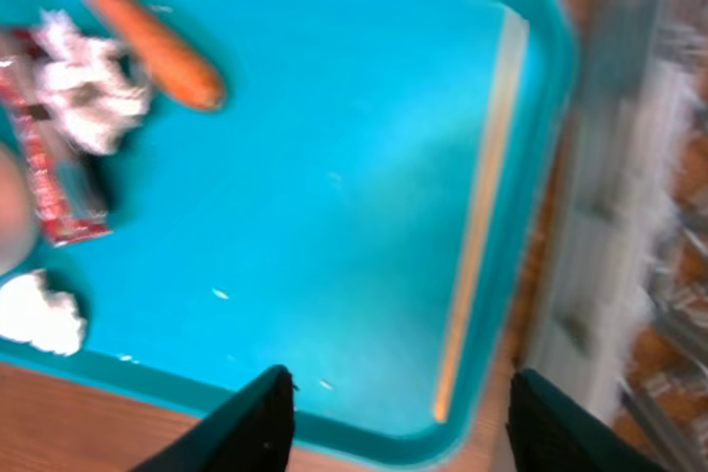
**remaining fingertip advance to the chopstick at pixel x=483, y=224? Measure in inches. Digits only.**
6.2

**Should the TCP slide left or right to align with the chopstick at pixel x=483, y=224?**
right

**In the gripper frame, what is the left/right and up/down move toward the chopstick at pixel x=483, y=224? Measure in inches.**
1.9 to the right / 1.1 down

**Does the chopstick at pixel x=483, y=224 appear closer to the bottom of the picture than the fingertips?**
no

